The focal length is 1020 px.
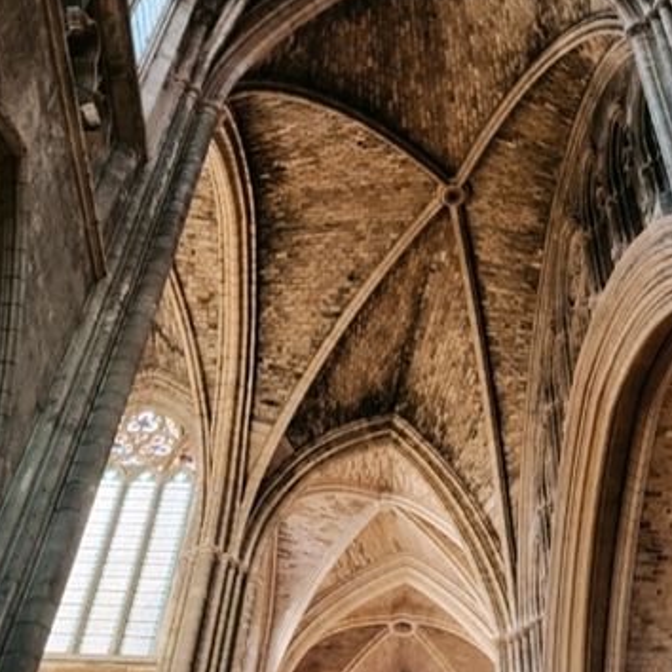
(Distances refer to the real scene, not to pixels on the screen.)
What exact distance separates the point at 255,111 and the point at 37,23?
23.6 feet

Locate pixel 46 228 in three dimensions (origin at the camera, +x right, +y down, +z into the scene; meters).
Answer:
(-1.62, -0.61, 5.83)

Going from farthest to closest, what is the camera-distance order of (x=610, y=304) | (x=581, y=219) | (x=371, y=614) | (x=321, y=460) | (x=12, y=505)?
(x=371, y=614) > (x=321, y=460) > (x=581, y=219) > (x=610, y=304) > (x=12, y=505)

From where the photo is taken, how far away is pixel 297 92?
12.3 metres

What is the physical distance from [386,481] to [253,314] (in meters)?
3.89

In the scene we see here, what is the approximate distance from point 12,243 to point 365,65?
7.97m

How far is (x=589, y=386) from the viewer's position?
35.1 feet

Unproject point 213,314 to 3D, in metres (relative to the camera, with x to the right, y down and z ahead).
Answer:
(-1.71, -0.31, 14.52)

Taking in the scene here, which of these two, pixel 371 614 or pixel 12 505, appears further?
pixel 371 614

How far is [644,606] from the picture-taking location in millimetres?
10921

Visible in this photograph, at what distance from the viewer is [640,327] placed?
947 centimetres

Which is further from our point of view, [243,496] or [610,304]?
[243,496]

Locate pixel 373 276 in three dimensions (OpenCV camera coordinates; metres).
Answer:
(0.52, -0.84, 14.20)

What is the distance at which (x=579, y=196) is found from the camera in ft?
39.8

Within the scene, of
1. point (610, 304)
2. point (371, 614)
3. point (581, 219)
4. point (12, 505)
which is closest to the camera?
point (12, 505)

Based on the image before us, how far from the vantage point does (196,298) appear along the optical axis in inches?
573

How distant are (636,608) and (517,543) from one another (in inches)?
102

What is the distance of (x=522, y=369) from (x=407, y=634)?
22.7 ft

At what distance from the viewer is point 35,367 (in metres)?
5.69

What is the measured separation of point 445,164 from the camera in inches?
526

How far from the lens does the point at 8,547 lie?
503cm

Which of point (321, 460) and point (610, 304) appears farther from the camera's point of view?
point (321, 460)

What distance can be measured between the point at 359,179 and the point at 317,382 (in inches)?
117
